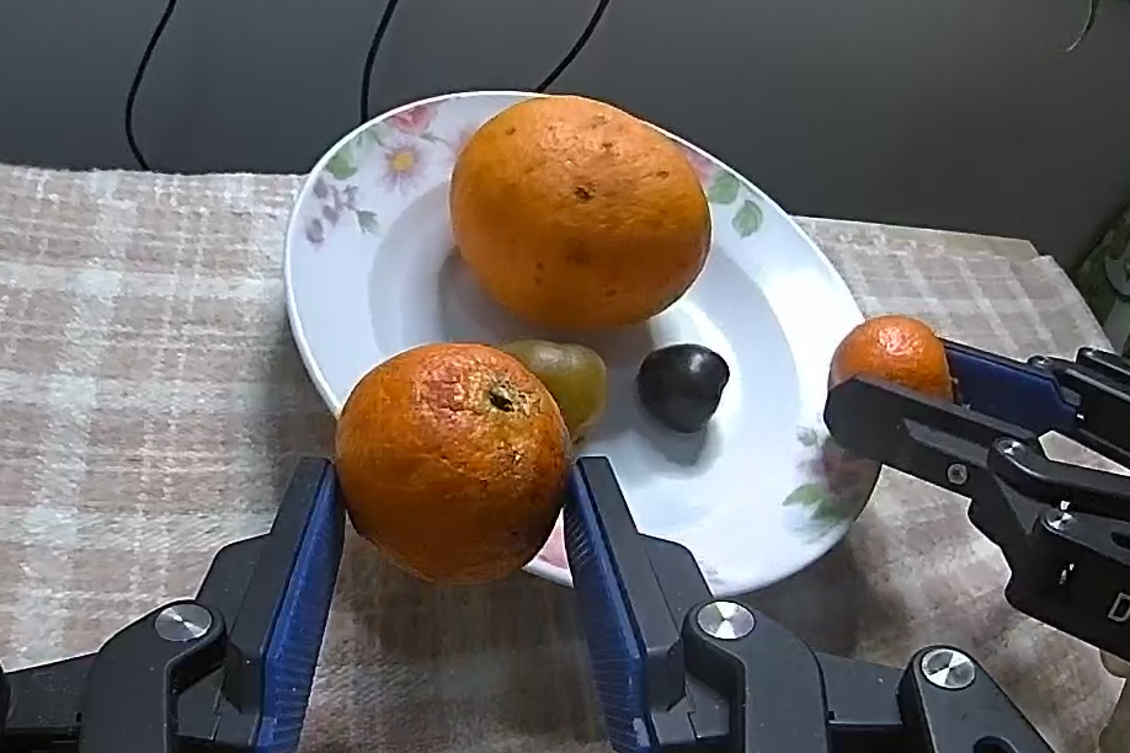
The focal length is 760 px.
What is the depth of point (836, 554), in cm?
19.4
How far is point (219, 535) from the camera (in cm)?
16.0
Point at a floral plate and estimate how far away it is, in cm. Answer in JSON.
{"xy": [347, 316], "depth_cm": 18.3}
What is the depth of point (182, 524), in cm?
16.0
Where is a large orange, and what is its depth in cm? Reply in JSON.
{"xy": [581, 212], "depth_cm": 18.2}
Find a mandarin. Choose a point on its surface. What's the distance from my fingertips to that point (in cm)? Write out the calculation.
Where the fingertips would meet: at (453, 482), depth ≈ 13.1 cm
Mandarin: at (454, 460), depth ≈ 10.3 cm
Forward = object depth − fingertip depth = 10.3 − 13.1 = -2.8 cm
Right of the fingertips ≈ 0.0 cm
Down from the fingertips ≈ -1.0 cm
Distance = √(forward² + right² + down²) = √((-2.8)² + 0.0² + (-1.0)²) = 3.0 cm
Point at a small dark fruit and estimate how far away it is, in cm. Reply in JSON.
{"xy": [682, 384], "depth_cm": 19.7}
